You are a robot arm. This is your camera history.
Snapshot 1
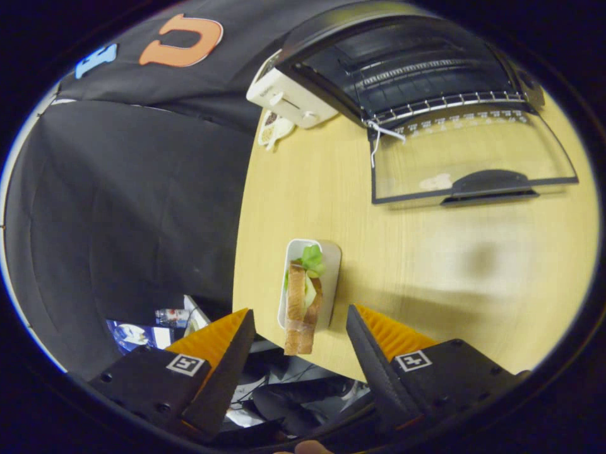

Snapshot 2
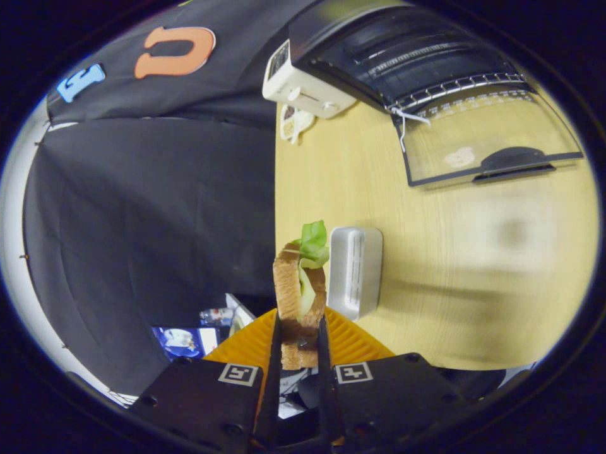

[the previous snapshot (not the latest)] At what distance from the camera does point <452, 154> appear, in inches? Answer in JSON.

{"estimate_in": 7.4}

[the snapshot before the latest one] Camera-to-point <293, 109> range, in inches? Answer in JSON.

{"estimate_in": 12.5}

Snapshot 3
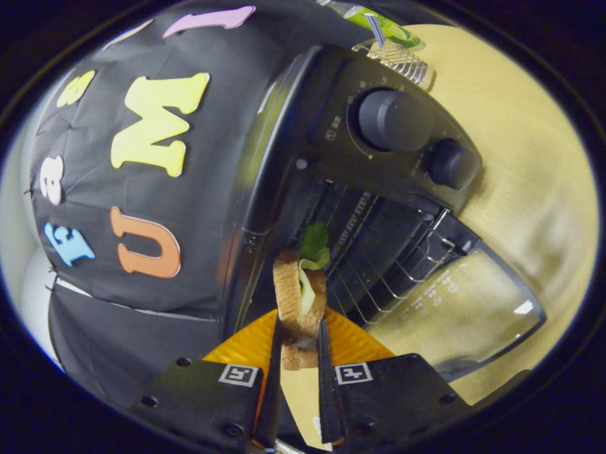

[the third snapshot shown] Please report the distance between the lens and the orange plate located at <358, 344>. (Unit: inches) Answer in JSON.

{"estimate_in": 3.4}

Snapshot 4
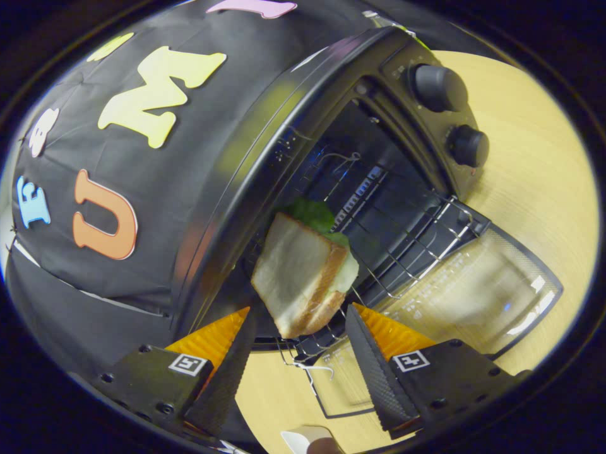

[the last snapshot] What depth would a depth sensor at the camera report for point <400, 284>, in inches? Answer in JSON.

{"estimate_in": 7.2}

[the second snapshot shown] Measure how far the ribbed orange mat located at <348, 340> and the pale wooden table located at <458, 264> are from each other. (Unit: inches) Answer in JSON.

{"estimate_in": 8.0}

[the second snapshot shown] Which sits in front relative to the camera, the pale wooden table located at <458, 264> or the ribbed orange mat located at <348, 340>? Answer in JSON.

{"estimate": "ribbed orange mat"}

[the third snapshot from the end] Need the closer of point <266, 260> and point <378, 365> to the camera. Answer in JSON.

{"estimate": "point <378, 365>"}

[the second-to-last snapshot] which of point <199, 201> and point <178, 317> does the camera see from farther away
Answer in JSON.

{"estimate": "point <178, 317>"}

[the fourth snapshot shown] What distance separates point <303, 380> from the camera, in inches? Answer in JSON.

{"estimate_in": 8.9}

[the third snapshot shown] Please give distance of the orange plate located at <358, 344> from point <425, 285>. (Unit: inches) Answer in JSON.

{"estimate_in": 5.5}

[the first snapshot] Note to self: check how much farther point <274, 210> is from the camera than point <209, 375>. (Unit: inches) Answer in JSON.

{"estimate_in": 14.7}

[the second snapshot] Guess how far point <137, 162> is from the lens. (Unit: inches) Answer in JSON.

{"estimate_in": 22.9}

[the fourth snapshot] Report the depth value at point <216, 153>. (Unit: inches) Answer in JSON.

{"estimate_in": 16.4}

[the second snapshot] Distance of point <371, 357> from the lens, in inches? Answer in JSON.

{"estimate_in": 2.9}

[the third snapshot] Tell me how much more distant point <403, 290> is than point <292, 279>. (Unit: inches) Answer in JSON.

{"estimate_in": 2.6}

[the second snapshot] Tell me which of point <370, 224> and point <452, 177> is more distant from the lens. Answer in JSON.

{"estimate": "point <370, 224>"}

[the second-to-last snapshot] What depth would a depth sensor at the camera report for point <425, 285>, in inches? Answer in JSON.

{"estimate_in": 7.2}

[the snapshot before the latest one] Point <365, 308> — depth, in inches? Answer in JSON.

{"estimate_in": 8.9}

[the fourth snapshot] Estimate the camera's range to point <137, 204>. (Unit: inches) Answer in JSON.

{"estimate_in": 16.4}

